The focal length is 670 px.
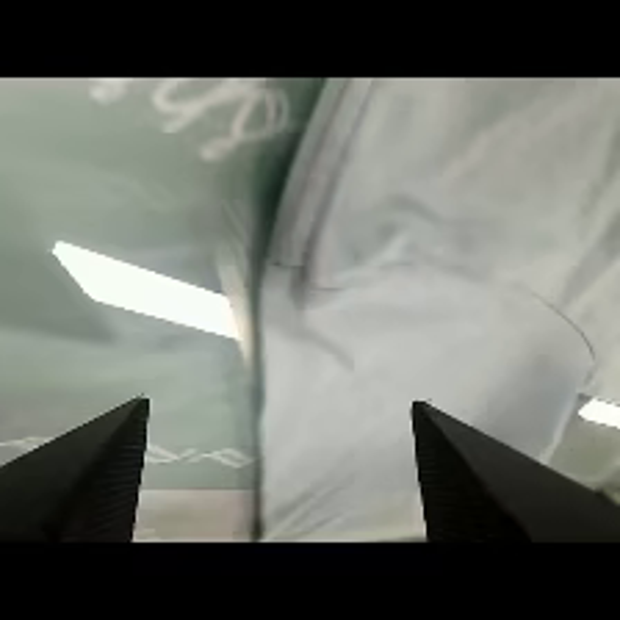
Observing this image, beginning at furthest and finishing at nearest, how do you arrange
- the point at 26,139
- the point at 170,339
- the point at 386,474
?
the point at 386,474 > the point at 170,339 > the point at 26,139

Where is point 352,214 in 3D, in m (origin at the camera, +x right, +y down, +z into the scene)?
(0.019, -0.032, 0.203)

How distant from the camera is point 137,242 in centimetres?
18.9

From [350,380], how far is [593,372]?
184 mm

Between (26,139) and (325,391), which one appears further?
(325,391)

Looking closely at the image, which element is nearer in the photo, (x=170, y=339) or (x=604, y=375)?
(x=170, y=339)

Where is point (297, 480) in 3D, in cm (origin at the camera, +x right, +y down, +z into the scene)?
(0.4, 7.4, 30.7)

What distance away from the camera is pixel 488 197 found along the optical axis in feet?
0.740

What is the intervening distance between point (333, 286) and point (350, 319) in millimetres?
21

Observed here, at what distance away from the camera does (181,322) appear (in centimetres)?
21.9

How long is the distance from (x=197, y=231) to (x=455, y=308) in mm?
117

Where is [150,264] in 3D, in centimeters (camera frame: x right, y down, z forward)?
(-4.1, -1.7, 19.7)

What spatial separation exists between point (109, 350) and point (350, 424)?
0.387 feet

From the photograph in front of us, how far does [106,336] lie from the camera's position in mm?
212

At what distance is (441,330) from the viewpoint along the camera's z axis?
0.889ft

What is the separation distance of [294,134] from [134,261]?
59mm

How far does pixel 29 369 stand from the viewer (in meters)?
0.209

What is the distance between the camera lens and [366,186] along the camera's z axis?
0.197 meters

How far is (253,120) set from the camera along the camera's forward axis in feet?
0.571

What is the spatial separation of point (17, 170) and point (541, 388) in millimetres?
291

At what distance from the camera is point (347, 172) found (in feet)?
0.624

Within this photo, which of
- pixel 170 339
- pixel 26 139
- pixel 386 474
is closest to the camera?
pixel 26 139
